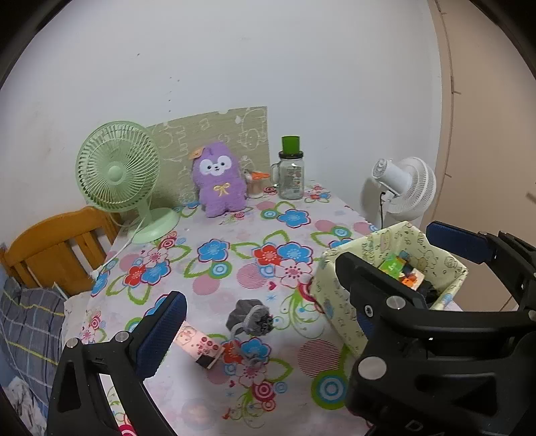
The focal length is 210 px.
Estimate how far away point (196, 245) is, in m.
0.454
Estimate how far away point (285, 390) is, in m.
0.200
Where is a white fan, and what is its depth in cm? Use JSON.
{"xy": [402, 187], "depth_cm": 67.8}
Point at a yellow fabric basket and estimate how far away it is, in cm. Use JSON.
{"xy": [338, 302], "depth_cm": 23.2}
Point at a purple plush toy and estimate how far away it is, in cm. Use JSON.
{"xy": [218, 182], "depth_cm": 53.1}
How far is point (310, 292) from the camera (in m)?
0.310
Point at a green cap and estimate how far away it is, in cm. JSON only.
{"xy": [290, 145], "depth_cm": 52.8}
